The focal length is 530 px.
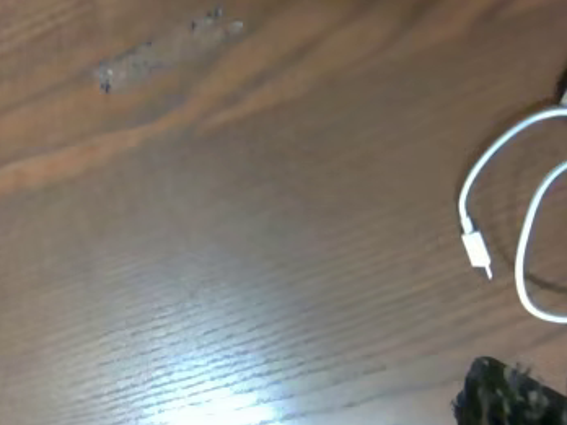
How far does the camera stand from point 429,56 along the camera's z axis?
27.3 centimetres

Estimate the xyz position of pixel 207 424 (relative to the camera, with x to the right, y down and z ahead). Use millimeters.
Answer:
(-42, 117, 285)

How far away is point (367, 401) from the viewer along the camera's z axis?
286mm

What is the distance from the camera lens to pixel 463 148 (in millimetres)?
277

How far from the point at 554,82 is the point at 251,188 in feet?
0.500

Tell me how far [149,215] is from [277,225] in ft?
0.225

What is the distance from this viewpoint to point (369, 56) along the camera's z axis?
0.273m

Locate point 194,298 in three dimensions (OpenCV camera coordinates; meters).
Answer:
(-0.048, 0.047, 0.280)

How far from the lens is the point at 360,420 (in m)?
0.286

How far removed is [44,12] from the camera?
267 mm

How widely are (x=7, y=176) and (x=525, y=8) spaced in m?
0.276

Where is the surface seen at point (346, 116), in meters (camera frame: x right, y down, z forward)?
(0.030, -0.048, 0.275)

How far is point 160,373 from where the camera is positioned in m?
0.283

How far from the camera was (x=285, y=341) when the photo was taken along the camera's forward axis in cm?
28.3

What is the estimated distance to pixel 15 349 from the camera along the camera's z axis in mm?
281

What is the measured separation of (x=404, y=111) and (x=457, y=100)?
0.025m

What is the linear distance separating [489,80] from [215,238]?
154 millimetres
